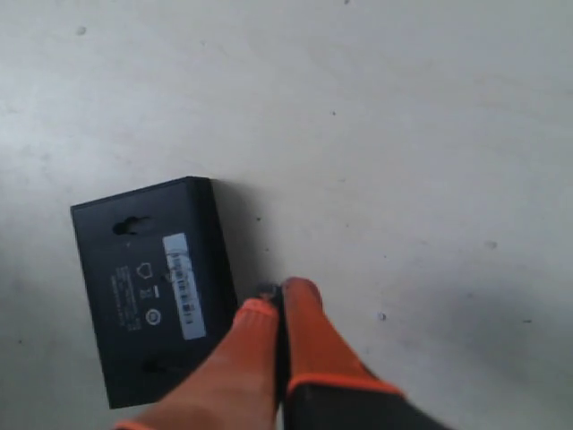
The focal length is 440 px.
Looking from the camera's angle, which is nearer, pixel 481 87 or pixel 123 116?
pixel 481 87

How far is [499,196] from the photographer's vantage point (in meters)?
0.171

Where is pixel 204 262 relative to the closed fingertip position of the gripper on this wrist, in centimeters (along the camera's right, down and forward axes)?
(-3.0, -0.6, 4.8)

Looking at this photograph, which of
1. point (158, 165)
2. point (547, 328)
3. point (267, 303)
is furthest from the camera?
point (158, 165)

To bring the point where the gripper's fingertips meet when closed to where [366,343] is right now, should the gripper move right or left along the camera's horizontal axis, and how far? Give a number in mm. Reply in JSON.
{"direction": "right", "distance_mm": 33}

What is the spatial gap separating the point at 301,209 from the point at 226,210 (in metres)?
0.033

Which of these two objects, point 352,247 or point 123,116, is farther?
point 123,116

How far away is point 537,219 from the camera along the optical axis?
168 mm

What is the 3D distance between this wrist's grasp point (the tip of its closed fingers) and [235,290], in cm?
7.3

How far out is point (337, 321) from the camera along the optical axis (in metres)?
0.181

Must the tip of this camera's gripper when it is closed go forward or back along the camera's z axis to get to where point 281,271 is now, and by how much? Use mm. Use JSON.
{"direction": "forward", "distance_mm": 66}

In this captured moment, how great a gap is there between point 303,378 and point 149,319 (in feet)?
0.371

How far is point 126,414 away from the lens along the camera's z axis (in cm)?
20.2

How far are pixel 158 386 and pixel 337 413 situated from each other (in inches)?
5.06

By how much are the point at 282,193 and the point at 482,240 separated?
0.265ft

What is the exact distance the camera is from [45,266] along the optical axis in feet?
0.683

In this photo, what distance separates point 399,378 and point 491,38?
138 millimetres

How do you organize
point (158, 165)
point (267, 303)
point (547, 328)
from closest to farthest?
1. point (267, 303)
2. point (547, 328)
3. point (158, 165)

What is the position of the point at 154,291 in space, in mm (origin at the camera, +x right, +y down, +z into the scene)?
(-50, 37, 171)

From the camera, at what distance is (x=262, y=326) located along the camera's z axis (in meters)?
0.091

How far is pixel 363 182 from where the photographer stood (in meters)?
0.180

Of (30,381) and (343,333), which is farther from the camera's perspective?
(30,381)

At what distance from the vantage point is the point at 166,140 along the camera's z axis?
0.197 m

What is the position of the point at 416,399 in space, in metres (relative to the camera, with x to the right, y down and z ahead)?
(0.052, 0.080, 0.175)

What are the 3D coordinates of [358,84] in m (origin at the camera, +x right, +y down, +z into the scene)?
(0.030, -0.046, 0.182)

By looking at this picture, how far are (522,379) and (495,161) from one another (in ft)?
0.272

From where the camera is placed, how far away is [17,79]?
21.3 cm
